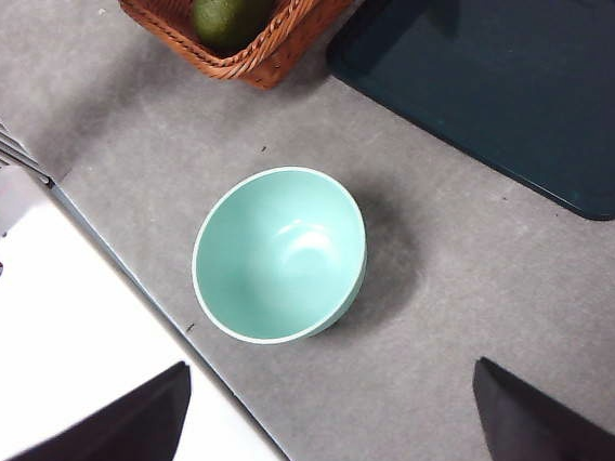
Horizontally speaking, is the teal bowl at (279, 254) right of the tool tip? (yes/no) no
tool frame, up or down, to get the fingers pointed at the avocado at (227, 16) Go up.
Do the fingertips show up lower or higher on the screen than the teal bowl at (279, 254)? In the picture, the fingertips appear lower than the teal bowl at (279, 254).
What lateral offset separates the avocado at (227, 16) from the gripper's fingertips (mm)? Something like 88 millimetres to the left.
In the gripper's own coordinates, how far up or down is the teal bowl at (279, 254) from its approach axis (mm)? You'd move 59 millimetres down.
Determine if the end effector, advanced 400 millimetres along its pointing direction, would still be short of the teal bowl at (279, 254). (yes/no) no
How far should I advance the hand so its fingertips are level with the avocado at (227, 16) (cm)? 35.2 centimetres forward.
